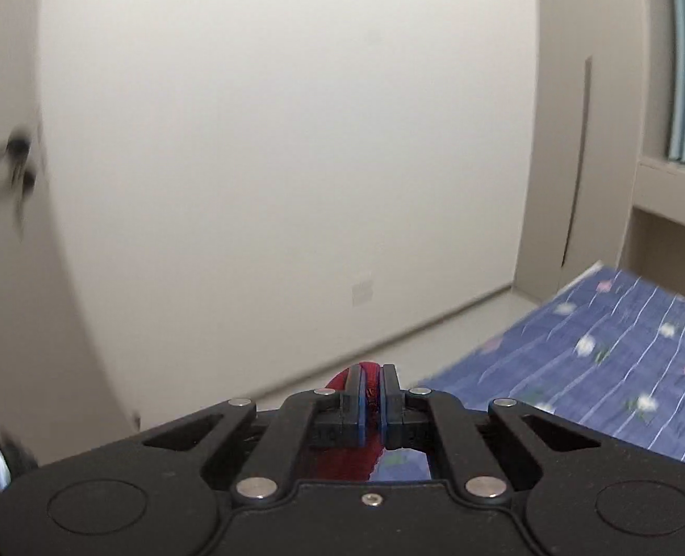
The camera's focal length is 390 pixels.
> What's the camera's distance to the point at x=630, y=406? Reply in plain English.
Somewhere near 55cm.
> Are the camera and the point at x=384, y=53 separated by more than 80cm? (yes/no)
yes
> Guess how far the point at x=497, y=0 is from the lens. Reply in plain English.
Looks like 123cm.
